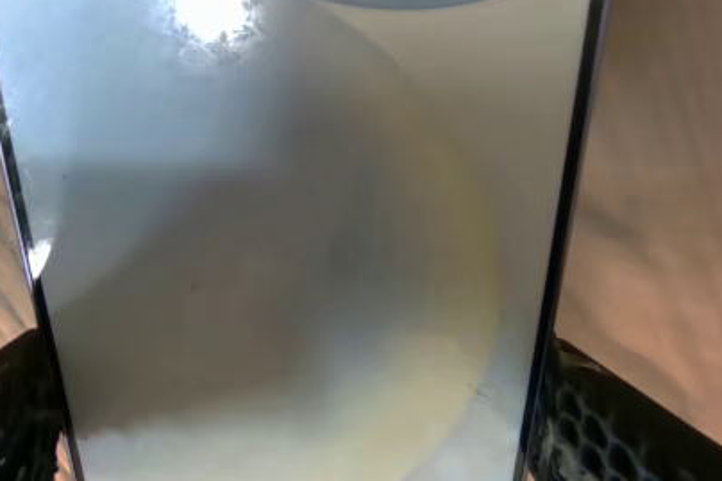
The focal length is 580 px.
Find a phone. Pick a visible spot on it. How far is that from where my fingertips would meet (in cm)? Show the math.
Where the fingertips would meet: pixel (301, 365), depth ≈ 9.5 cm
Phone: pixel (288, 15), depth ≈ 6.6 cm
Forward = object depth - fingertip depth = 6.6 - 9.5 = -2.9 cm
Right of the fingertips ≈ -0.1 cm
Down from the fingertips ≈ -5.0 cm
Distance = √(forward² + right² + down²) = √((-2.9)² + (-0.1)² + (-5.0)²) = 5.8 cm
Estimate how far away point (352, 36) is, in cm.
6.6
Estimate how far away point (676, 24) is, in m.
0.105
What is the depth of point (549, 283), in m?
0.077
